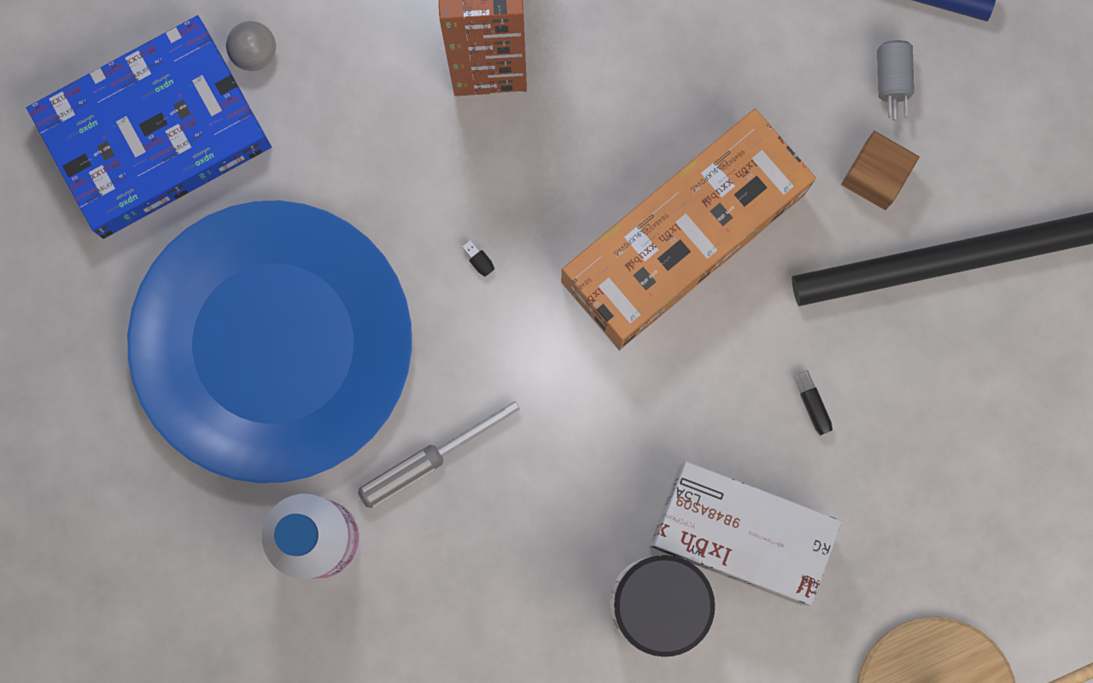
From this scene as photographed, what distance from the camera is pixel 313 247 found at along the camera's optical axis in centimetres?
154.4

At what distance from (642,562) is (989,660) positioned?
29.8 cm

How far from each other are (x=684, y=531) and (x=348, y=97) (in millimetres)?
446

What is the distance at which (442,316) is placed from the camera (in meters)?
1.55

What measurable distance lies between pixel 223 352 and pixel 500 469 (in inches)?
9.44

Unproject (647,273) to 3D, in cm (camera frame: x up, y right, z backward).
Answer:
(5.2, 7.7, -148.0)

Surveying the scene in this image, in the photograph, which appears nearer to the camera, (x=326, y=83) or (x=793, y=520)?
(x=793, y=520)

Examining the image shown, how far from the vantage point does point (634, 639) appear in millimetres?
1409

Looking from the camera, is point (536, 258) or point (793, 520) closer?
point (793, 520)

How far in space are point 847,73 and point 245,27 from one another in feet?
1.59

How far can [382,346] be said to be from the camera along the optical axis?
60.33 inches

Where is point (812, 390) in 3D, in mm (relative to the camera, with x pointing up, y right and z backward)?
(-39, 210, -1528)

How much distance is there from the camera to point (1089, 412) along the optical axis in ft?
5.05

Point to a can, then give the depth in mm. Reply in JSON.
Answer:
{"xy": [663, 605], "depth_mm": 1412}

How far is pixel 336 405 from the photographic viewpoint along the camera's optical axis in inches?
60.36

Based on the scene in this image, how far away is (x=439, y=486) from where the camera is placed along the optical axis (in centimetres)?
153.2

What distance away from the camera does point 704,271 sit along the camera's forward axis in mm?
1481

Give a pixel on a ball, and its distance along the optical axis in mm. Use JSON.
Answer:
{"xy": [251, 45], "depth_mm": 1535}
